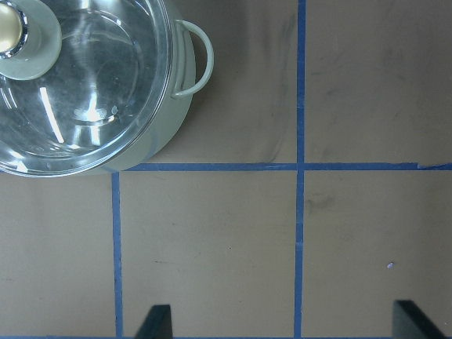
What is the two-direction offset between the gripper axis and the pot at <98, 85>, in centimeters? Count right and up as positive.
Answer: [-16.2, 12.7]
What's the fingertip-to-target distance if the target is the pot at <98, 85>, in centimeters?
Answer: 29.0
